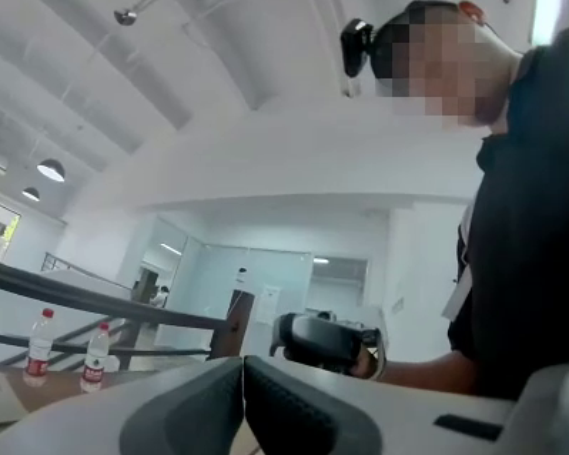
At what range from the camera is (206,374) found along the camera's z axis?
7.5 cm

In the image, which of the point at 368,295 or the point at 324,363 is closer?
the point at 324,363

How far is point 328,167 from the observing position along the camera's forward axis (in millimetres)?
1944

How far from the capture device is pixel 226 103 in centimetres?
291.4

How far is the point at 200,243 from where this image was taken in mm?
4677

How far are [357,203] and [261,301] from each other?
8.584 ft

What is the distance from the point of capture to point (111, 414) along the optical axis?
3.7 centimetres

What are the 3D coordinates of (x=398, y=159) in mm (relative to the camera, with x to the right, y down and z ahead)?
(960, -583, 1747)

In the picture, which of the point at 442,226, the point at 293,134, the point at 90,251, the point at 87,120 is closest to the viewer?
the point at 442,226

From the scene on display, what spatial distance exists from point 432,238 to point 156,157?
12.897 feet

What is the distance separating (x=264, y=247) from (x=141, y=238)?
7.459 ft

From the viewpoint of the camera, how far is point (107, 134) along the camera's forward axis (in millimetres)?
3174

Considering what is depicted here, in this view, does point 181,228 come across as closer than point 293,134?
No

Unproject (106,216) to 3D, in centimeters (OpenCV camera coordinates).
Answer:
(-355.0, -34.3, 345.8)

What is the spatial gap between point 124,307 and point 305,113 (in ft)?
8.235

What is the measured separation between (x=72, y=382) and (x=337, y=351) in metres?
0.782

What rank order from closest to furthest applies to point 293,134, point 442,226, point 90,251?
point 442,226 < point 293,134 < point 90,251

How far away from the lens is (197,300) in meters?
4.125

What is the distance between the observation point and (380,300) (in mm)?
3048

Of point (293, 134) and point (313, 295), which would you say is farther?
point (313, 295)

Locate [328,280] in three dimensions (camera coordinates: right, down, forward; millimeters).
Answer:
(813, 934, 3816)

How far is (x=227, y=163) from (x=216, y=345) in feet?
6.566

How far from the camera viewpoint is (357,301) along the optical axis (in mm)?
3462
